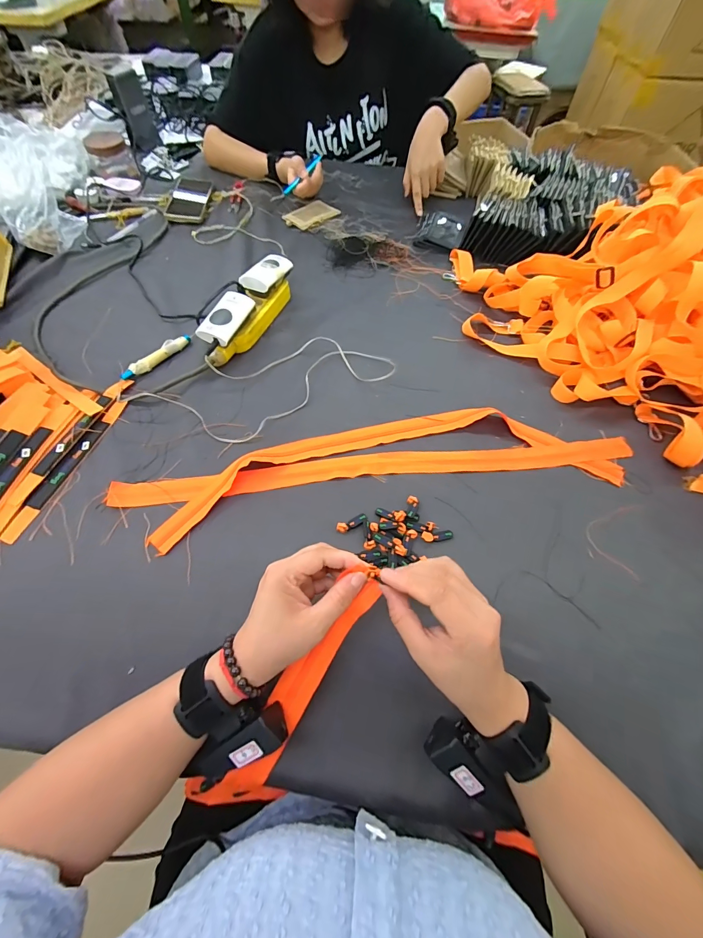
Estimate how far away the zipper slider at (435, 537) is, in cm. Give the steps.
Opposite edges: (420, 537), (453, 535)
True span across the view ≈ 4.0 cm
Span in pixels = √((453 - 420)² + (537 - 535)²) = 33 px
Focal length ≈ 350 px
Distance = focal length × true span / span in pixels = 350 × 4.0 / 33 = 42.4 cm
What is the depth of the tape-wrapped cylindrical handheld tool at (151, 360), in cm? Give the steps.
Opposite edges: (122, 379), (189, 336)
True span across the view ≈ 12.8 cm
Span in pixels = √((189 - 122)² + (379 - 336)²) = 80 px
Distance = focal length × true span / span in pixels = 350 × 12.8 / 80 = 56.0 cm
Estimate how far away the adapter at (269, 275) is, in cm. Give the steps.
Opposite edges: (246, 291), (284, 256)
True span across the view ≈ 8.9 cm
Span in pixels = √((284 - 246)² + (291 - 256)²) = 52 px
Distance = focal length × true span / span in pixels = 350 × 8.9 / 52 = 59.9 cm
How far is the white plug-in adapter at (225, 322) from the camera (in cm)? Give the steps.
Opposite edges: (244, 293), (207, 342)
True span across the view ≈ 9.5 cm
Span in pixels = √((244 - 207)² + (342 - 293)²) = 61 px
Distance = focal length × true span / span in pixels = 350 × 9.5 / 61 = 54.5 cm
